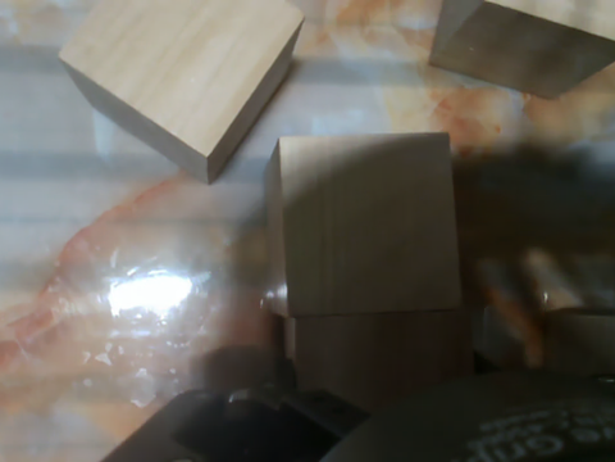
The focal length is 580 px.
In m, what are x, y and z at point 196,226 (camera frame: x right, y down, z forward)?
(-0.047, -0.002, 0.243)

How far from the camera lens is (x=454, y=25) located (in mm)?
239

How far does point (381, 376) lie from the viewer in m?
0.19

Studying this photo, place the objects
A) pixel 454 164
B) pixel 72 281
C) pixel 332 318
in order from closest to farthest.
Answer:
pixel 332 318, pixel 72 281, pixel 454 164

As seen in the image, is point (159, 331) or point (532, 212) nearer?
point (159, 331)

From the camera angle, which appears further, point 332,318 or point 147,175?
point 147,175

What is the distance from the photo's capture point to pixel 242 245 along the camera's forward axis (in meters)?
0.24

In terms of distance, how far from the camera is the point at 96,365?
23.1 centimetres

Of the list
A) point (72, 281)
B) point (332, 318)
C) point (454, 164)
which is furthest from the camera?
point (454, 164)

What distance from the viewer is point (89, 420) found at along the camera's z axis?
22.9 cm

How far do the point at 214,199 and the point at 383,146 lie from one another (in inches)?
3.23

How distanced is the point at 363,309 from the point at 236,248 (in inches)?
2.92

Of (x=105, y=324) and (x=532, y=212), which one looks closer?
(x=105, y=324)

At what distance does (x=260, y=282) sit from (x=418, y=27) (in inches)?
5.36

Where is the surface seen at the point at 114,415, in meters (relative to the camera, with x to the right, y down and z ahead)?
(-0.078, 0.074, 0.230)

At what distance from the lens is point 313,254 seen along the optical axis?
191 millimetres

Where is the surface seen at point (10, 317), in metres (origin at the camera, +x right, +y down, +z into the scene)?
(-0.119, 0.035, 0.228)

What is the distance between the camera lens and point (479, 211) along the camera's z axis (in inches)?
10.36

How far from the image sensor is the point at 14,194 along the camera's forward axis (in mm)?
233

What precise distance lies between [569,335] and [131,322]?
180 millimetres

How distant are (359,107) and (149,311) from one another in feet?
0.42

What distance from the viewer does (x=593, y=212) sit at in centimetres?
27.1

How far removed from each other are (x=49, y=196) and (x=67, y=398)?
0.269ft
